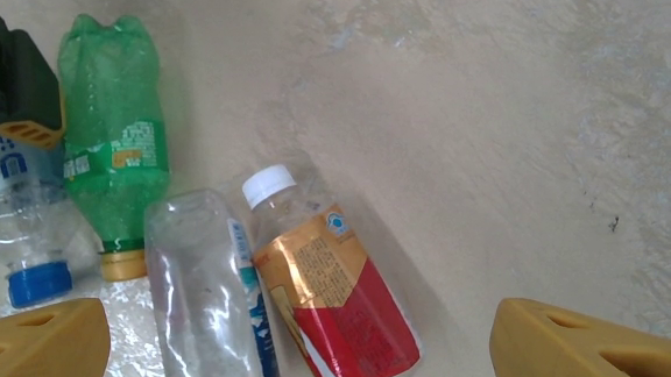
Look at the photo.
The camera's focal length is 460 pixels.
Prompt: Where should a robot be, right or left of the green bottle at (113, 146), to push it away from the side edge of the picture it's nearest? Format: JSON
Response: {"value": "left"}

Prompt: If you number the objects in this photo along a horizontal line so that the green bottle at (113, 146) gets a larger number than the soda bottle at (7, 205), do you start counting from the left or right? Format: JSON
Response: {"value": "left"}

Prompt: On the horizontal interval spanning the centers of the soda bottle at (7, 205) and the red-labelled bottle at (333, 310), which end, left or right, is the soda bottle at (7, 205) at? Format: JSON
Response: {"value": "left"}

